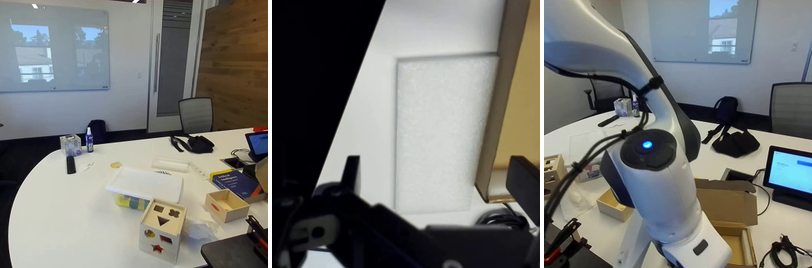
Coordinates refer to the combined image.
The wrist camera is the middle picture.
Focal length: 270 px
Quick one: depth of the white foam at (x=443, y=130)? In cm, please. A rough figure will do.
The camera is 36 centimetres from the white foam at (x=443, y=130).
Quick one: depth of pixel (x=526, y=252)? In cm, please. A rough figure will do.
The camera is 8 centimetres from pixel (x=526, y=252).
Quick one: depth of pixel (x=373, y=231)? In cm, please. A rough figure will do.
The camera is 9 centimetres from pixel (x=373, y=231).
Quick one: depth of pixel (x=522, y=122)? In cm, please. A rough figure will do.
The camera is 38 centimetres from pixel (x=522, y=122).
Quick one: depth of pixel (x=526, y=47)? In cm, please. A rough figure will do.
The camera is 33 centimetres from pixel (x=526, y=47).
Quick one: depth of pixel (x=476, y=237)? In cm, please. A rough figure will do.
The camera is 9 centimetres from pixel (x=476, y=237).
